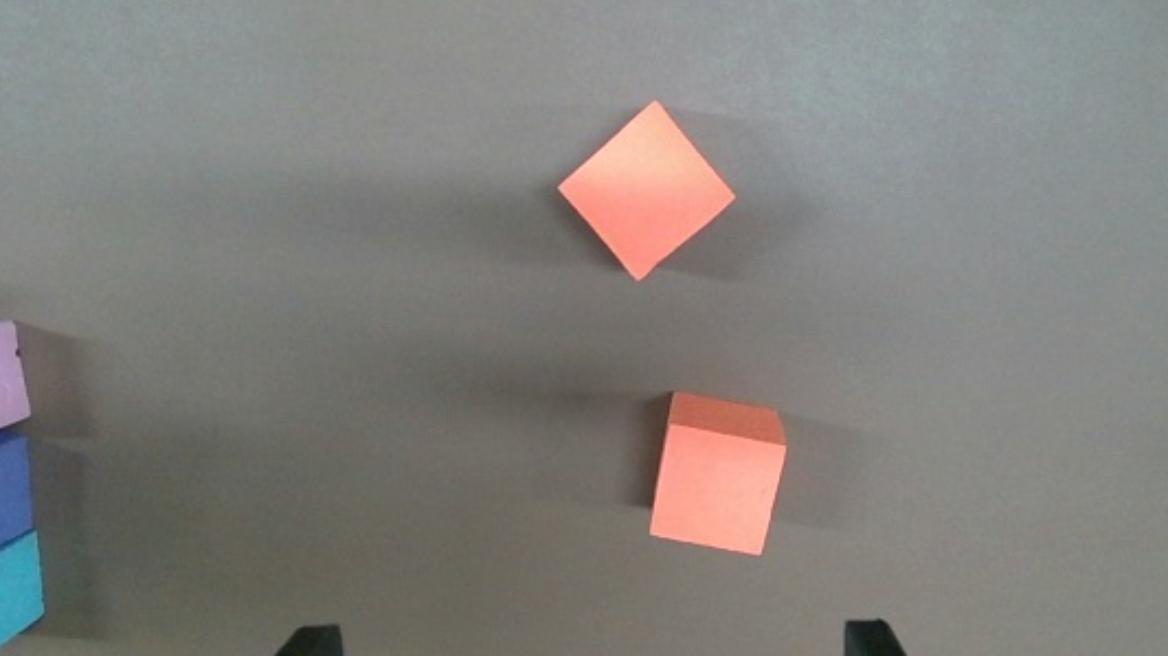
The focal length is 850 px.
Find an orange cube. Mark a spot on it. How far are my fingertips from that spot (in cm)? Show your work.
Where the fingertips would meet: pixel (596, 634), depth ~ 16.4 cm
Orange cube: pixel (723, 453), depth ~ 42.4 cm
Forward = object depth - fingertip depth = 42.4 - 16.4 = 26.0 cm
Right of the fingertips ~ 4.6 cm
Down from the fingertips ~ 0.4 cm
Straight-line distance = sqrt(forward**2 + right**2 + down**2) = sqrt(26.0**2 + 4.6**2 + 0.4**2) = 26.4 cm
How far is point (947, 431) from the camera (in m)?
0.48
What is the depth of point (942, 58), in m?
0.43
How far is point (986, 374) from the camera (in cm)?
46.7
